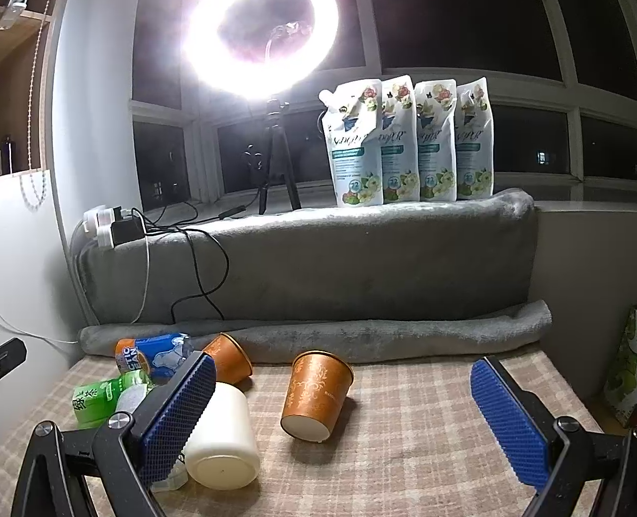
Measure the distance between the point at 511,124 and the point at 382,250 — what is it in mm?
1078

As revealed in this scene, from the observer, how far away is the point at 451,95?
45.2cm

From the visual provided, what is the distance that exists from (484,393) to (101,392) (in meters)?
0.419

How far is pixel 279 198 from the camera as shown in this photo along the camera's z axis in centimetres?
122.4

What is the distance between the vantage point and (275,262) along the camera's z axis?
1.467 ft

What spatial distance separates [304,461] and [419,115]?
542mm

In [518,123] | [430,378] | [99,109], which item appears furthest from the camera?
[518,123]

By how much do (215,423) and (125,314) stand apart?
411 millimetres

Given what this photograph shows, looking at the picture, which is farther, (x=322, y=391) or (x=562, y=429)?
(x=322, y=391)

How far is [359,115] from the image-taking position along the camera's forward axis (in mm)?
488

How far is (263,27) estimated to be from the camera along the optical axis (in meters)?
0.459

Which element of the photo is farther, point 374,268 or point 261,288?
point 261,288

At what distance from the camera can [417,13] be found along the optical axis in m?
0.923

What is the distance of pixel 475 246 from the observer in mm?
398

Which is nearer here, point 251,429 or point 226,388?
point 251,429

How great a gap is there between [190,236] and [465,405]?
1.492ft

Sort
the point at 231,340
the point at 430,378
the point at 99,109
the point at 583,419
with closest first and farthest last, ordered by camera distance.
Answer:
the point at 583,419 → the point at 430,378 → the point at 231,340 → the point at 99,109

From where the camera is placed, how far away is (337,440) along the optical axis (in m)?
0.288

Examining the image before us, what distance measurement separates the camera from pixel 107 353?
1.560 ft

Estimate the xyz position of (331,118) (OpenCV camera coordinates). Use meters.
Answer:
(0.021, -0.259, 0.528)

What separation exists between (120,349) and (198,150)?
97.7 cm

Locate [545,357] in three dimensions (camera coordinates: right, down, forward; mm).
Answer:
(312, 136, 326)

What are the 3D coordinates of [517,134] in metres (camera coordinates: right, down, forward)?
(0.819, -0.532, 1.022)
